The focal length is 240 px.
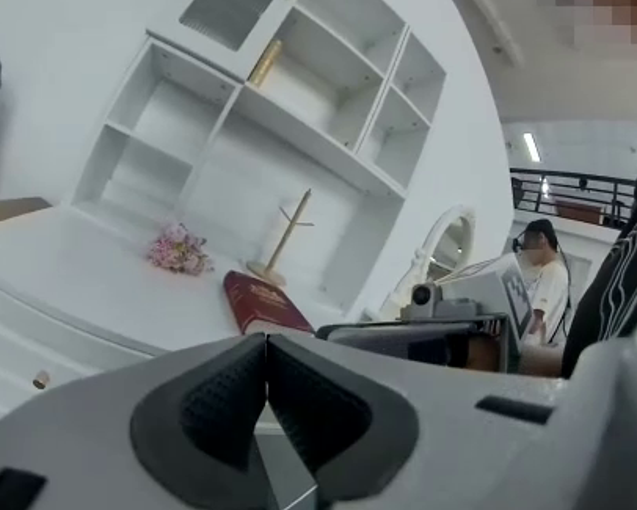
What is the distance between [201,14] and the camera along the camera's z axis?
36.9 centimetres

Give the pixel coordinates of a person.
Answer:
(537, 280)

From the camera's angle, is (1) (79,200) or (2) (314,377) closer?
(2) (314,377)

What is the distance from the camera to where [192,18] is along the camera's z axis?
361 millimetres

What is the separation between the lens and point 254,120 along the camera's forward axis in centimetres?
74.3

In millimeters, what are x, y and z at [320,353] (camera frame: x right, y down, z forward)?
(2, 39, 92)

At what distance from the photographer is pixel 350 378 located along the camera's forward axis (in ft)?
0.232

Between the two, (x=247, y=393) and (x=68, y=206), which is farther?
(x=68, y=206)

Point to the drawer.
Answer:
(14, 350)

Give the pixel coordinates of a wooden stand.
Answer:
(286, 239)

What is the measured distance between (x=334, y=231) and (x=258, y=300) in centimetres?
66.4

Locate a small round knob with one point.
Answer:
[41,380]

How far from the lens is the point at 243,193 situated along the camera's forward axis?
835 mm

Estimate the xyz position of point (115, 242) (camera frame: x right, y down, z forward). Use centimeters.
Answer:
(-44.7, -1.6, 40.4)

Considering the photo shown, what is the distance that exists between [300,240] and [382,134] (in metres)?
0.634

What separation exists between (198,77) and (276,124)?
0.298 metres

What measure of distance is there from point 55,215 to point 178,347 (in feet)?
1.407

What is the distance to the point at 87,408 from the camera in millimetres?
36

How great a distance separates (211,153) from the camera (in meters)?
0.727

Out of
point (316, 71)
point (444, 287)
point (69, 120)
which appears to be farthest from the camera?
point (316, 71)

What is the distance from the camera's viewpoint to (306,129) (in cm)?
65.2
